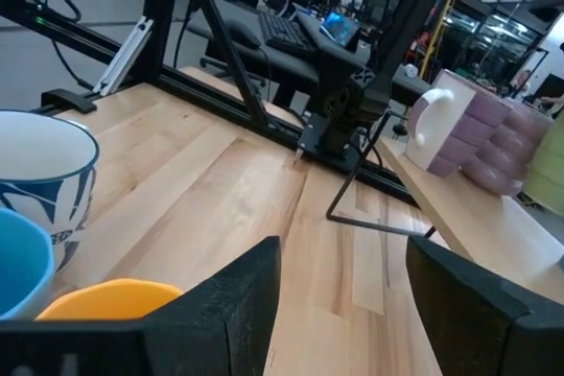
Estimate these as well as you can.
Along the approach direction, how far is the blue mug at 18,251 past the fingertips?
7 centimeters
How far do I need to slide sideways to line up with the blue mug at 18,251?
Left: 18 centimeters
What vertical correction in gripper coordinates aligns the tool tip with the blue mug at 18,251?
Down: 5 centimeters
